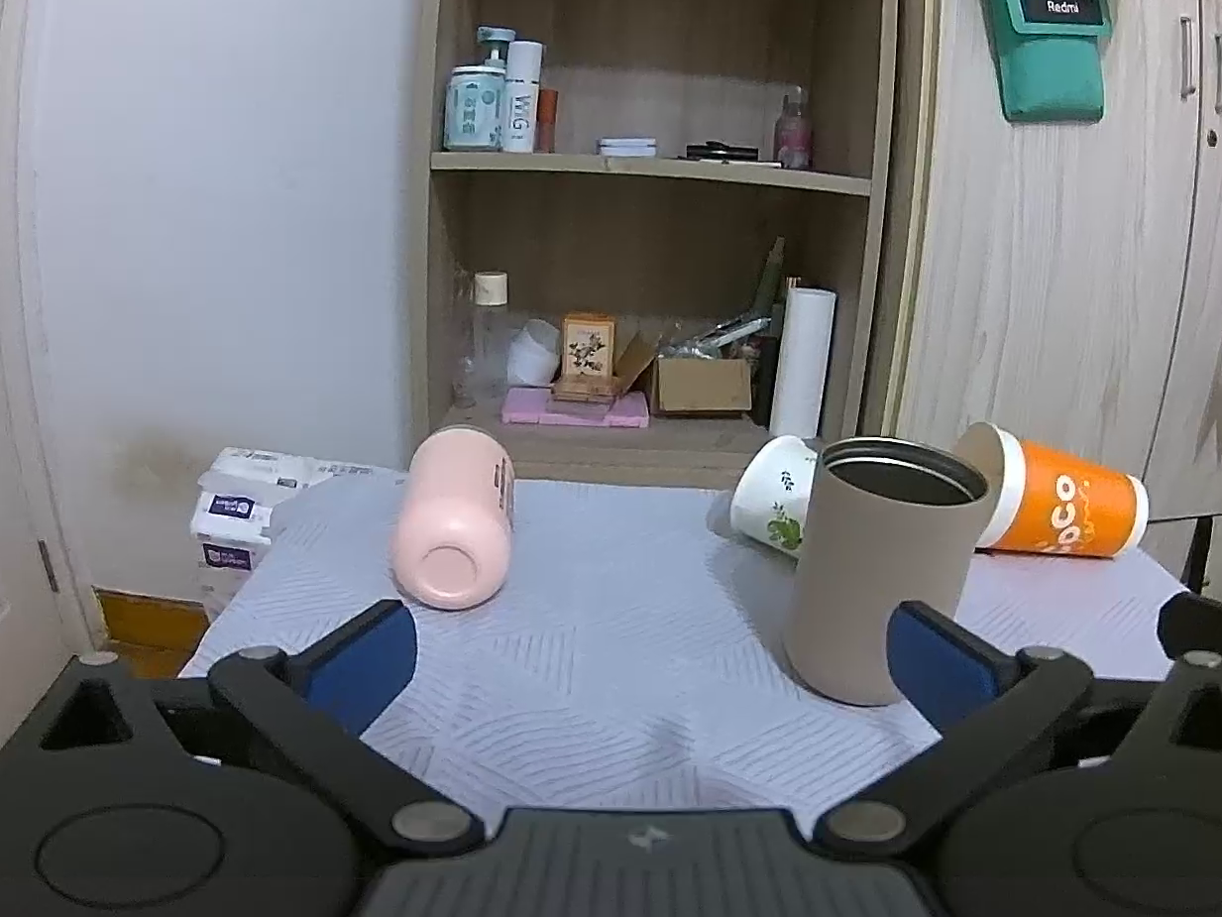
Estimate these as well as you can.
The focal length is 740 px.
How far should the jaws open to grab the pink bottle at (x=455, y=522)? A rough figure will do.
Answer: 54 millimeters
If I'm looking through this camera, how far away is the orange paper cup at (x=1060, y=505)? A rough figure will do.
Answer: 407 millimeters
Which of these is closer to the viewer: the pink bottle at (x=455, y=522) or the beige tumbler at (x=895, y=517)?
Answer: the beige tumbler
